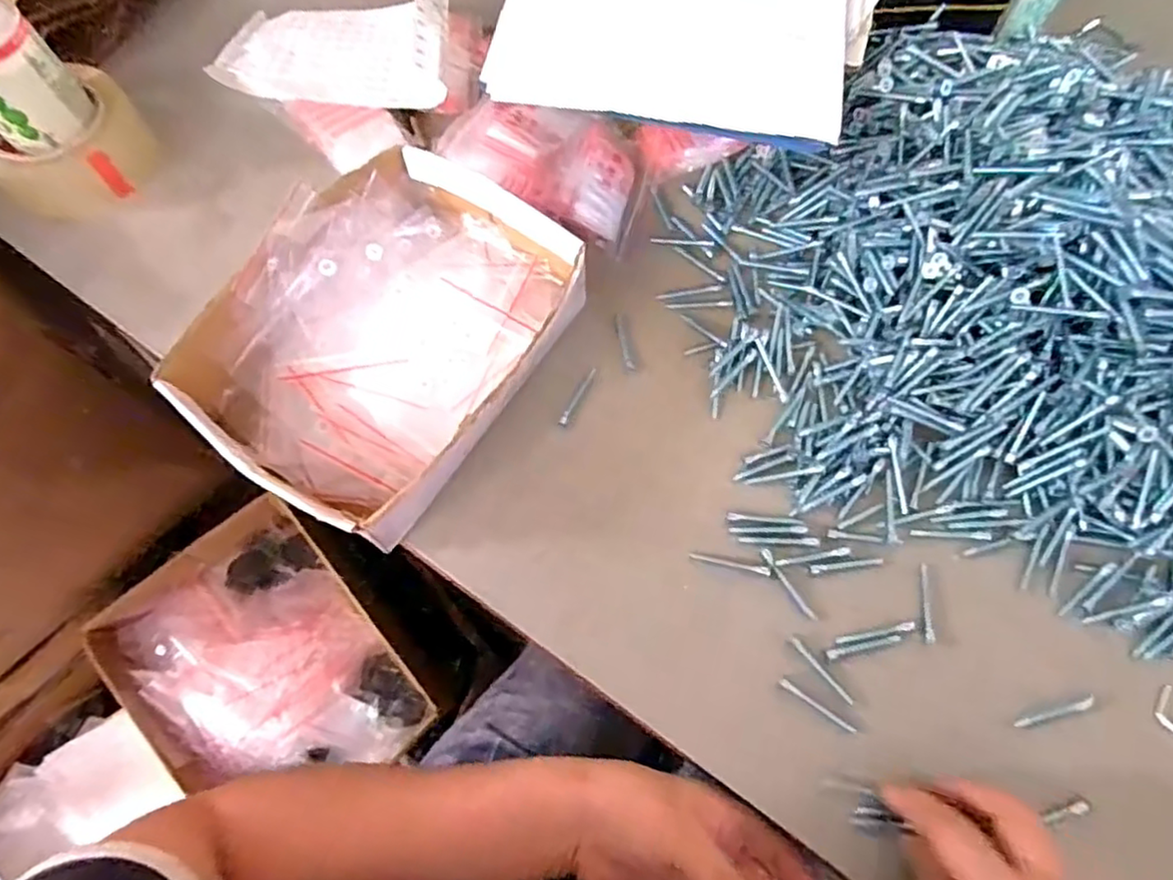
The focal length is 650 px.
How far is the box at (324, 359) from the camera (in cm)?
42.3
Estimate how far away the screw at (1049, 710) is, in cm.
37.1
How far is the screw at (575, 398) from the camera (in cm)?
43.9
